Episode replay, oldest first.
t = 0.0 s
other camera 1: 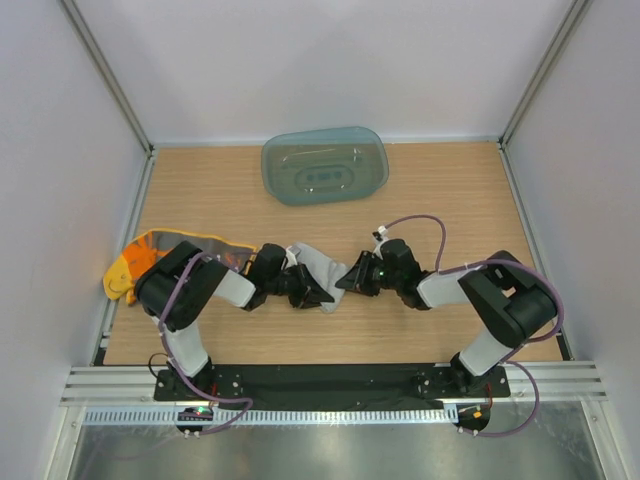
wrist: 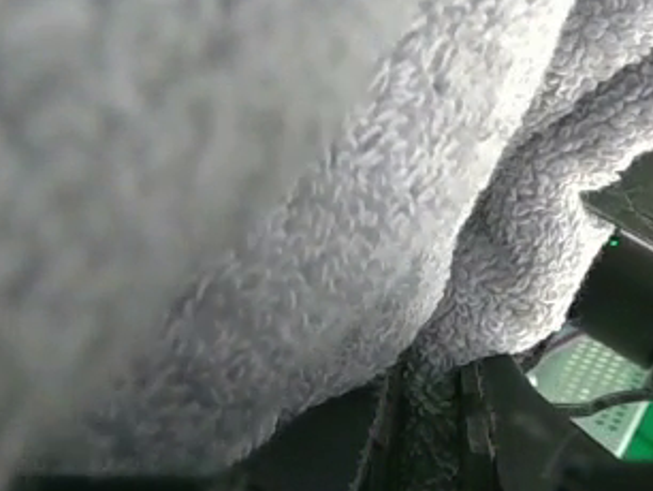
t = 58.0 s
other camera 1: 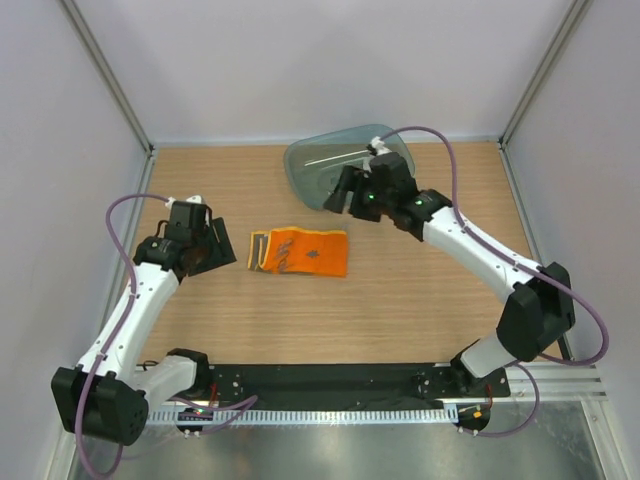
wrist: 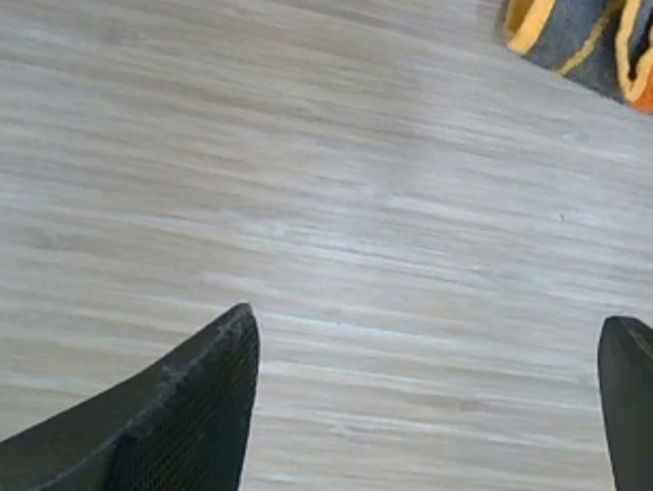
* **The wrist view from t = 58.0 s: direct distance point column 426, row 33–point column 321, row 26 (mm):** 34
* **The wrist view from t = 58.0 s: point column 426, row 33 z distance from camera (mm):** 268
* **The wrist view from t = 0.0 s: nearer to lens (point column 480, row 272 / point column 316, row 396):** point column 316, row 396
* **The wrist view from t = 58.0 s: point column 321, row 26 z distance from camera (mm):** 266
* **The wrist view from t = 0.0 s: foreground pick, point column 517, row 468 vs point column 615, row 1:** point column 517, row 468
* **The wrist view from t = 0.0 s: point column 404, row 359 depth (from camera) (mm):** 121
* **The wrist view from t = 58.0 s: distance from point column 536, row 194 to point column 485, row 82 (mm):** 45
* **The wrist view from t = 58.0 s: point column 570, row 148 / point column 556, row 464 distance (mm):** 128
